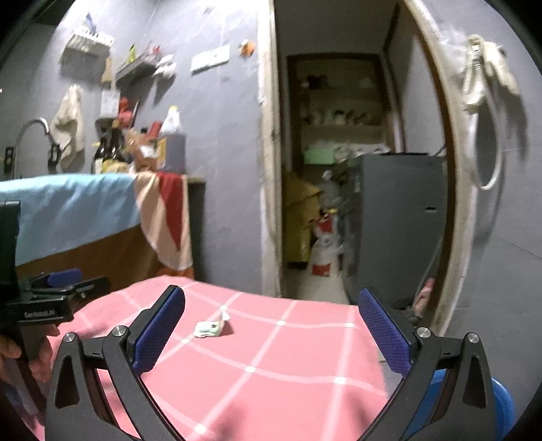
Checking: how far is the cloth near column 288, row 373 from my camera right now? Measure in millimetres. 193
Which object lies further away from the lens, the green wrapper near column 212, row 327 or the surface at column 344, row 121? surface at column 344, row 121
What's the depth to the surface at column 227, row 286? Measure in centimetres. 76.9
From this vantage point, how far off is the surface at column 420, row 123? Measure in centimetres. 100.7
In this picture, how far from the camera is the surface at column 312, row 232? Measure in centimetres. 160.7
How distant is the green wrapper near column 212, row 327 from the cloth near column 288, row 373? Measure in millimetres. 143
